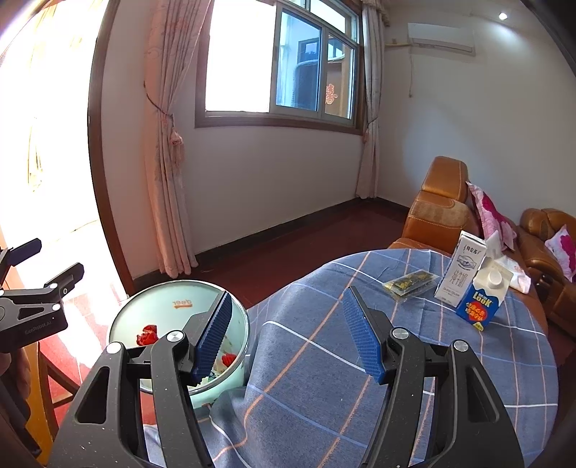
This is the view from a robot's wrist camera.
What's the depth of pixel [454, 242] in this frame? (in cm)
90.4 centimeters
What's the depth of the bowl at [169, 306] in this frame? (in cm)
36.2 centimeters
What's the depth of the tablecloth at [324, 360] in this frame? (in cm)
23.5 centimeters
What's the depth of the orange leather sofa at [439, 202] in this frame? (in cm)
100.6 centimeters
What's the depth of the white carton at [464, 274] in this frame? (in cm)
28.8 centimeters
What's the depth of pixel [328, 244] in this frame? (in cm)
178.5 centimeters
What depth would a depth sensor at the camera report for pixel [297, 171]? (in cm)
170.6 centimeters
